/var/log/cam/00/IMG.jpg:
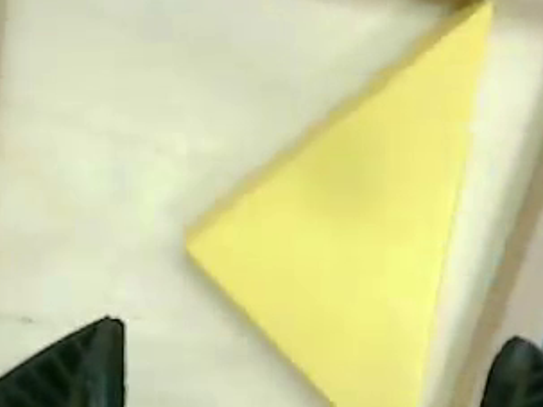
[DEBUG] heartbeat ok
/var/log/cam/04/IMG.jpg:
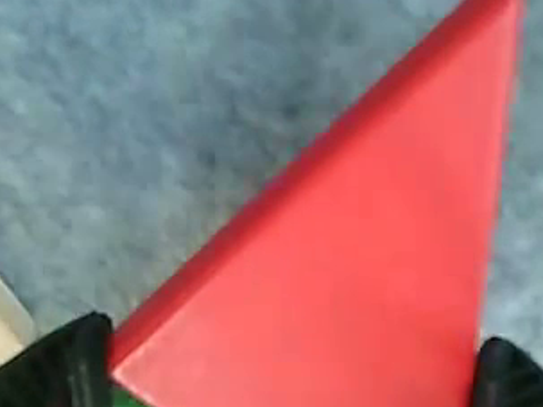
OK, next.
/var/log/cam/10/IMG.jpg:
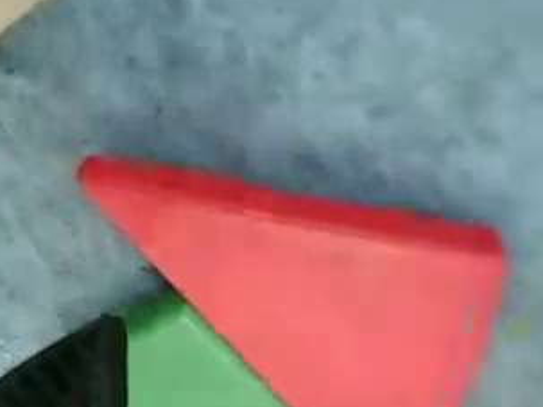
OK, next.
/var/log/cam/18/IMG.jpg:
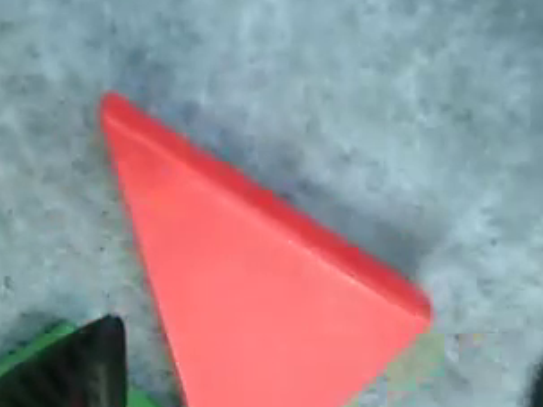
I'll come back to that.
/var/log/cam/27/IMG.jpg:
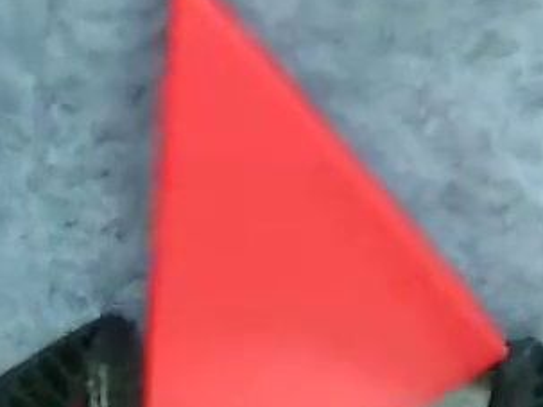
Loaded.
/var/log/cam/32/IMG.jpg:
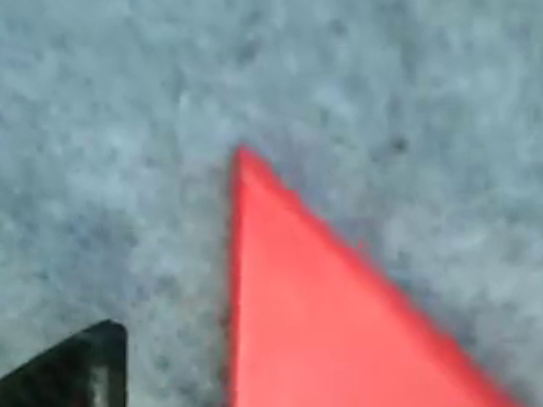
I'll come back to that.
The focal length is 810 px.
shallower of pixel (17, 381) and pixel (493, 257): Pixel (17, 381).
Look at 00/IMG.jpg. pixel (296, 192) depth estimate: 14.9 cm.
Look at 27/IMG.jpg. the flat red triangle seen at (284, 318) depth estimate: 10.5 cm.
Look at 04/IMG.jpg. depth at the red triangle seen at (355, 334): 11.0 cm.
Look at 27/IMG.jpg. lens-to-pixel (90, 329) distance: 11.0 cm.
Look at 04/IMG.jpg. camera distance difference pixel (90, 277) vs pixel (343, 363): 2.6 cm.
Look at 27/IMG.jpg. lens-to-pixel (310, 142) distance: 9.5 cm.
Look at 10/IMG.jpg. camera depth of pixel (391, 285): 12.5 cm.
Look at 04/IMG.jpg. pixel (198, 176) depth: 13.0 cm.
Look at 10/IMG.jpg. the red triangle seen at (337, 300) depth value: 12.8 cm.
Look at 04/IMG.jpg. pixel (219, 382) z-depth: 11.1 cm.
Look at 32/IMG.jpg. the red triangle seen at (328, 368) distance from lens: 12.0 cm.
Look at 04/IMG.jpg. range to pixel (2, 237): 13.4 cm.
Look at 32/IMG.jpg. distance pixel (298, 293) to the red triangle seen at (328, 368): 1.4 cm.
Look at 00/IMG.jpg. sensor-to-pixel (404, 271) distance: 15.7 cm.
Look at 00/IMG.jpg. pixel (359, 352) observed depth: 16.2 cm.
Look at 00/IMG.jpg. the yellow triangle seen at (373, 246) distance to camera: 15.4 cm.
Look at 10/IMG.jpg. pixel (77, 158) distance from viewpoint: 13.5 cm.
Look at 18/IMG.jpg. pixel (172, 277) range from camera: 14.3 cm.
